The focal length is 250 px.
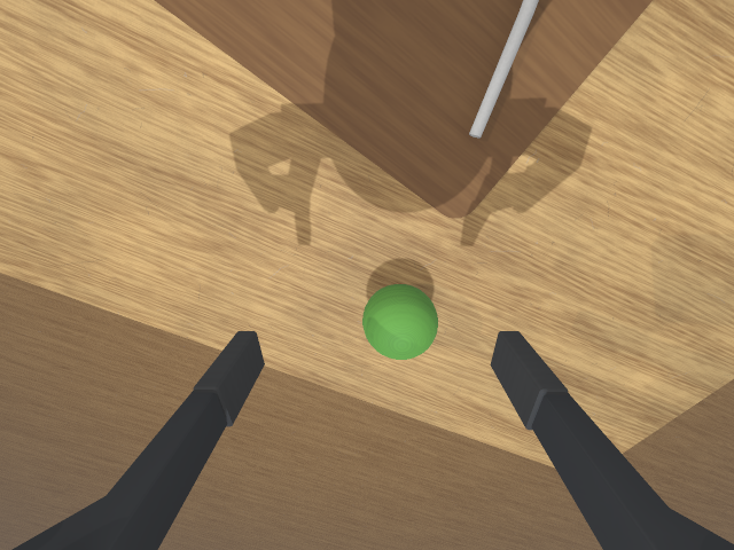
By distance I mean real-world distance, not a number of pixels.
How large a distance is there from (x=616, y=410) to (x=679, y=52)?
0.690 ft

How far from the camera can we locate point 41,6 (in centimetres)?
10.3

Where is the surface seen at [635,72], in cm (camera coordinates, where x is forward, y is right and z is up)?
(10.2, 11.0, 8.3)

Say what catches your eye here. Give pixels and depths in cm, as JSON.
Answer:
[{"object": "ball", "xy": [400, 321], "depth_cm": 11.5}]

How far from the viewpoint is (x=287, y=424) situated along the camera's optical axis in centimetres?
130.3

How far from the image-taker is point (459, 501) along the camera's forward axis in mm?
1514

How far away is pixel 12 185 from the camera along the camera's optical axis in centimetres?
13.5

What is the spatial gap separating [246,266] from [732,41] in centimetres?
23.5

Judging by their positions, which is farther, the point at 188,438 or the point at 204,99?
the point at 204,99

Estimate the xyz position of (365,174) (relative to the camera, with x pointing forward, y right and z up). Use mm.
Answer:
(123, -1, 50)

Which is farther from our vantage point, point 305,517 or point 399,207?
point 305,517

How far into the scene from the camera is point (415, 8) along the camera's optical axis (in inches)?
3.81

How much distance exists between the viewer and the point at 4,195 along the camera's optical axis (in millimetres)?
138

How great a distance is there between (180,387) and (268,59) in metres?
1.568

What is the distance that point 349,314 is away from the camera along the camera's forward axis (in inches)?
6.22

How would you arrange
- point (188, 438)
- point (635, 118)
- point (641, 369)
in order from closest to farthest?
point (188, 438), point (635, 118), point (641, 369)

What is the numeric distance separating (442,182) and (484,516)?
223.9cm

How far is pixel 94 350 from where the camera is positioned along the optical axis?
1158 millimetres
